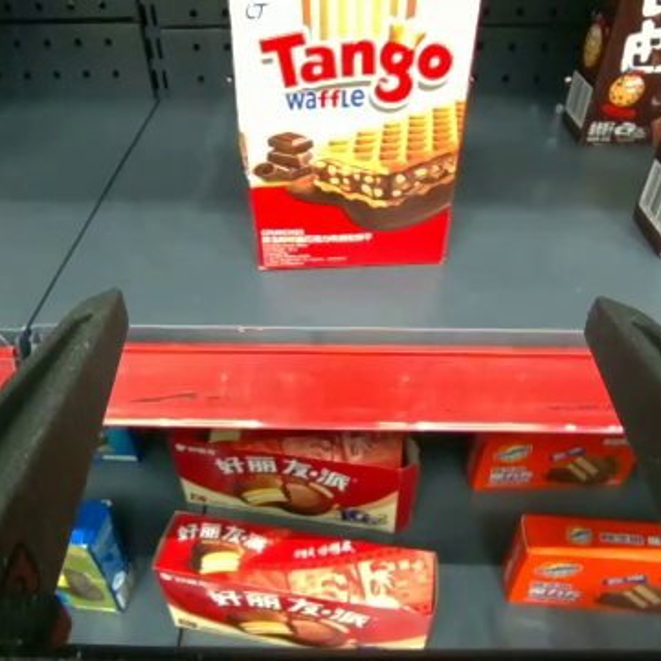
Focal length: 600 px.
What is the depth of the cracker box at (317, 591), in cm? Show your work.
Physical size ≈ 24.4 cm
Endpoints: (154, 566), (433, 610)
Size in pixels = sqrt((433 - 154)^2 + (610 - 566)^2) = 282 px
Distance = focal length * physical size / size in pixels = 600 * 24.4 / 282 = 51.9 cm
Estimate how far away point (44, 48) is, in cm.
48.1
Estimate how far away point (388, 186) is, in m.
0.31
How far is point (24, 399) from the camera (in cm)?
9.0
